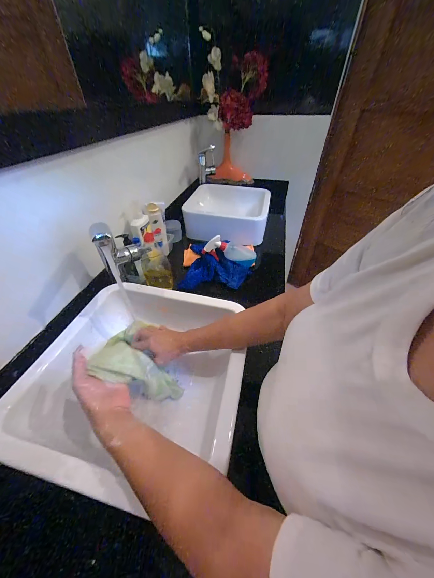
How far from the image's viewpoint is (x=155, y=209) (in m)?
0.799

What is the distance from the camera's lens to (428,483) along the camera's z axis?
11.6cm

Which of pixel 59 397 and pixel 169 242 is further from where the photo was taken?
pixel 169 242

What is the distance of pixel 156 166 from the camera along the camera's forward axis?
1.136 m

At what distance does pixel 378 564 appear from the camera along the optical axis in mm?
125

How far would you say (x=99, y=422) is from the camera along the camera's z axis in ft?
1.004

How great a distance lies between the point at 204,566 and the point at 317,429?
179 millimetres

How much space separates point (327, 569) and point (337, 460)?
0.063 meters

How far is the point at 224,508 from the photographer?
0.243 meters

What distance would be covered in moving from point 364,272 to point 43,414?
57.7cm

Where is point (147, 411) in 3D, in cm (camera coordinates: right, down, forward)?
(-14.3, 25.4, 44.3)

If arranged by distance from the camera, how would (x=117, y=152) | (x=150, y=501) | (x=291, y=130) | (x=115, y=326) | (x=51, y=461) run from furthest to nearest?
(x=291, y=130) → (x=117, y=152) → (x=115, y=326) → (x=51, y=461) → (x=150, y=501)

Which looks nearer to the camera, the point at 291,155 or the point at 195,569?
the point at 195,569

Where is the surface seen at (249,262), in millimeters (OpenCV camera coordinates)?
(123, -100, 817)

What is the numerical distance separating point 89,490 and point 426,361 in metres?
0.403

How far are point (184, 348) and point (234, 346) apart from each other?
105mm

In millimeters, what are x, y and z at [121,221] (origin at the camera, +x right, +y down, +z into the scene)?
(-345, -245, 774)

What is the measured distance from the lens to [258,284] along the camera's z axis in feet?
2.650

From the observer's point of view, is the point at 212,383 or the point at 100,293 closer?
the point at 212,383

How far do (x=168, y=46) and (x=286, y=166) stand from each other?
825 mm

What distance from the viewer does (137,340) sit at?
0.517 meters

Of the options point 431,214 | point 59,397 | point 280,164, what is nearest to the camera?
point 431,214

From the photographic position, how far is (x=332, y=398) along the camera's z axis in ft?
0.609
